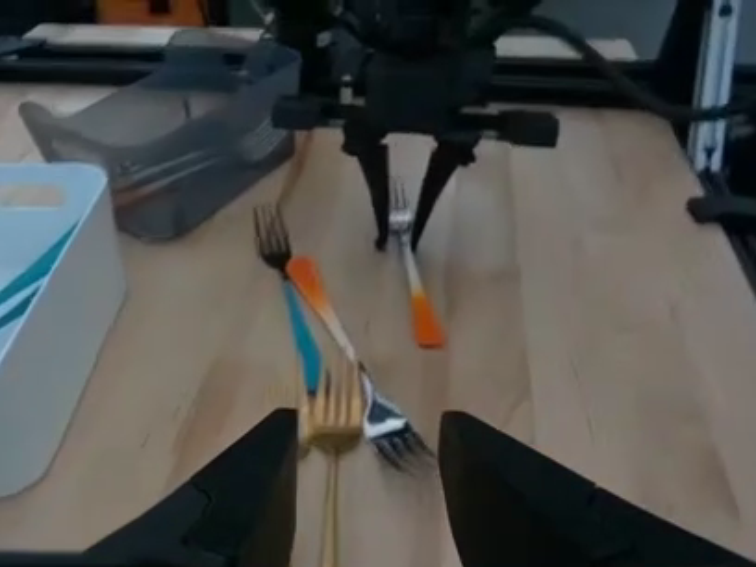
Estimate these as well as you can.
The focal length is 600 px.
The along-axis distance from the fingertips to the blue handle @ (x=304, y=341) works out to 25.2 cm.
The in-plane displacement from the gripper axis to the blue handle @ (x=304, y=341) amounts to 2.2 cm to the left and 7.3 cm down.
